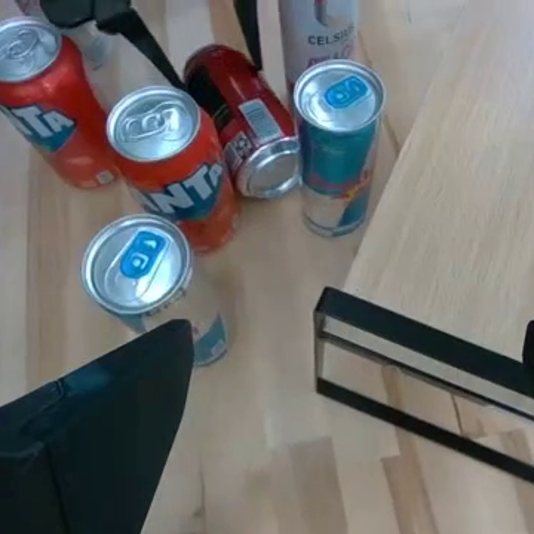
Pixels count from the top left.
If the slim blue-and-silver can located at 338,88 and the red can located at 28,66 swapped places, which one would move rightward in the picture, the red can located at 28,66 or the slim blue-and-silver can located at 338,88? the red can
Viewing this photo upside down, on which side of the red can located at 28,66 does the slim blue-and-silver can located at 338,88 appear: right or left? left
